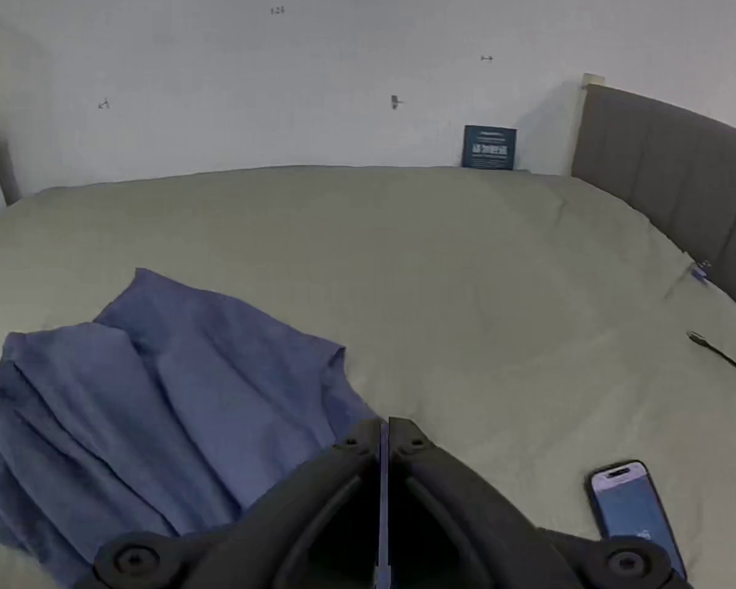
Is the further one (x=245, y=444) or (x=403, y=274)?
(x=403, y=274)

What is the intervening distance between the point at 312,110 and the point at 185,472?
0.949 metres

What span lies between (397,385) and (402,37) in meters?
0.921

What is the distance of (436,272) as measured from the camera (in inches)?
20.00

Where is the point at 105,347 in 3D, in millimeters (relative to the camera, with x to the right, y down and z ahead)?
(-324, 70, 353)

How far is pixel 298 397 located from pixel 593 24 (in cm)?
127.6

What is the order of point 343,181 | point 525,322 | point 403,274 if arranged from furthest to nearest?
1. point 343,181
2. point 403,274
3. point 525,322

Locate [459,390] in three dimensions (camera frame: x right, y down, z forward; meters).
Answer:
(0.093, 0.100, 0.343)

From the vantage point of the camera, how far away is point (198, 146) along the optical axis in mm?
955

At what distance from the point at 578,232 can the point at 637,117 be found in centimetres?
38.5

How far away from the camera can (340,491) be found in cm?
7.4

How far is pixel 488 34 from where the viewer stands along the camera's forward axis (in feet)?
2.550

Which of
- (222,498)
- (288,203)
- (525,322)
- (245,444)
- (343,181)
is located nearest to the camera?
(222,498)

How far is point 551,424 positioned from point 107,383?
473 millimetres

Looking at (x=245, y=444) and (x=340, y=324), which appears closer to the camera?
(x=245, y=444)

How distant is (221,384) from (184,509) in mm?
137

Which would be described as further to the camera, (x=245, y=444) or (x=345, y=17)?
(x=345, y=17)

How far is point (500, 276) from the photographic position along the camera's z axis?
491mm

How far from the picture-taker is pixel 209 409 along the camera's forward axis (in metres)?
0.315

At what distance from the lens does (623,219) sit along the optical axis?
608 millimetres

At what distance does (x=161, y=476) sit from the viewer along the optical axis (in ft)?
0.834

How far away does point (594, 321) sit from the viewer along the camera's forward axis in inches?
15.84

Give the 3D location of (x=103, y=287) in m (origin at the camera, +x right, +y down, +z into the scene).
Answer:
(-0.436, -0.003, 0.473)
